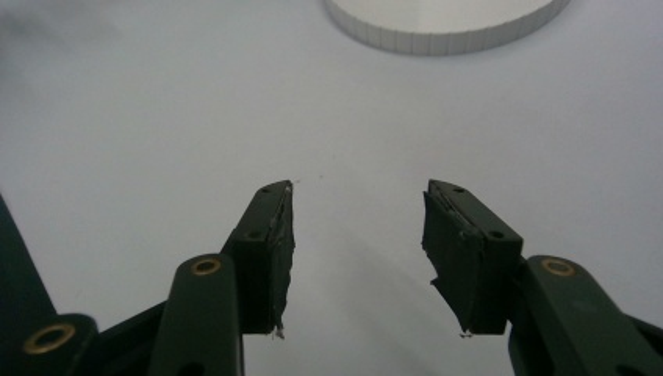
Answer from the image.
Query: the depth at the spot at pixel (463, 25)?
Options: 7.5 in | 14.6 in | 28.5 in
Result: 7.5 in
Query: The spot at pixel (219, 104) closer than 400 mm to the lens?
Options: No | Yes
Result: Yes
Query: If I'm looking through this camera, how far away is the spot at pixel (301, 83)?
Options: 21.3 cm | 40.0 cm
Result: 21.3 cm
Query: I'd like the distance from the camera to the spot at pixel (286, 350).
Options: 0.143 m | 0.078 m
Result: 0.143 m
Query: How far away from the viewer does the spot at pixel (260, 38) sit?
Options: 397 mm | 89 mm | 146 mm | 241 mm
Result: 241 mm
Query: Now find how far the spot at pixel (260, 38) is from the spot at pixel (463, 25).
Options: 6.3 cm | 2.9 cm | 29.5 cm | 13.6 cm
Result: 13.6 cm
